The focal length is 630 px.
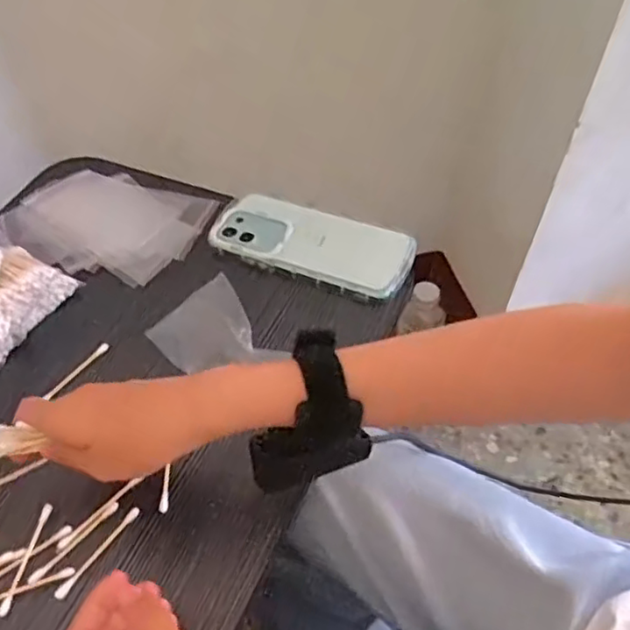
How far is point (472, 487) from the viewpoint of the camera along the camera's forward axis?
1.543 feet

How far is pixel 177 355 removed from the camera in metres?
0.46

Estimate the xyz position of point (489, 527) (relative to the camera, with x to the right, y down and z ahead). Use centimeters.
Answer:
(11.8, 14.7, 42.9)

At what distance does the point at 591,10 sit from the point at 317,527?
26.85 inches

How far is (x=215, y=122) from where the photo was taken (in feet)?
2.63

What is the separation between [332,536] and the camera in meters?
0.44

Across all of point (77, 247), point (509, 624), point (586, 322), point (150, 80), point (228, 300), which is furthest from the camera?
point (150, 80)

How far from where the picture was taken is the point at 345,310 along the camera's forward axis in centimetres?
51.0

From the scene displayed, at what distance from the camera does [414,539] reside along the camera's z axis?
42.7cm

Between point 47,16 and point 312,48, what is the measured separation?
0.29 m

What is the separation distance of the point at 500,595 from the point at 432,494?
3.05 inches

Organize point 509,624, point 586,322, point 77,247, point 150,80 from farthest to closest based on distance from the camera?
point 150,80
point 77,247
point 509,624
point 586,322

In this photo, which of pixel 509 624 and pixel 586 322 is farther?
pixel 509 624

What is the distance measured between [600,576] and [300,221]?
35.0 cm

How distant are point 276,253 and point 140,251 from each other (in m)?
0.12

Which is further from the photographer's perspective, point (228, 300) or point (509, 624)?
point (228, 300)

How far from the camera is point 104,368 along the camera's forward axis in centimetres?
50.6

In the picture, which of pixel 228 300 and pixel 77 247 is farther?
pixel 77 247

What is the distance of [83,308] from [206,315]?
121 mm

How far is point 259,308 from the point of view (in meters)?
0.53

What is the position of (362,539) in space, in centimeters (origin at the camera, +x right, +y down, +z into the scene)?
(3.2, 16.1, 43.8)

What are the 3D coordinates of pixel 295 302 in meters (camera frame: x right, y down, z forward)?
(-0.018, -0.008, 0.519)

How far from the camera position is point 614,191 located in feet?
2.52
